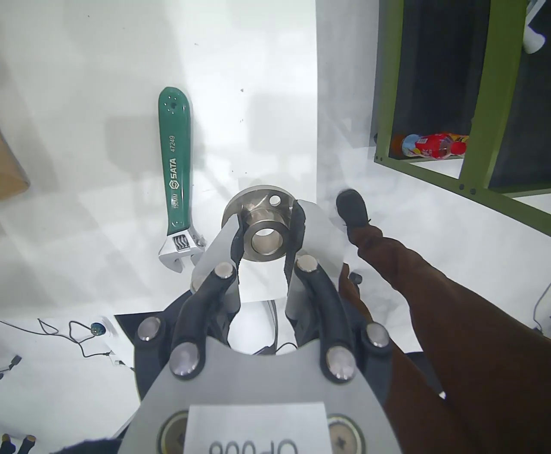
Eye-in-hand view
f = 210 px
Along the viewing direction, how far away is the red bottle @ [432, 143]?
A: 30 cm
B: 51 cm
B
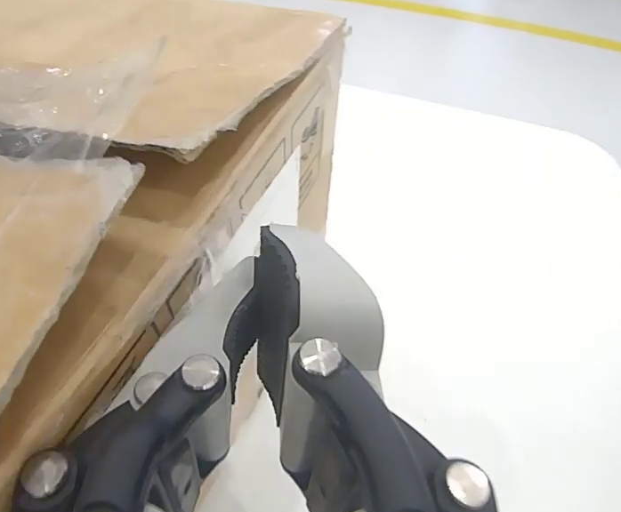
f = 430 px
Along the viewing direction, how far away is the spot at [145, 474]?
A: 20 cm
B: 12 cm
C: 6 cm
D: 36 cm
C
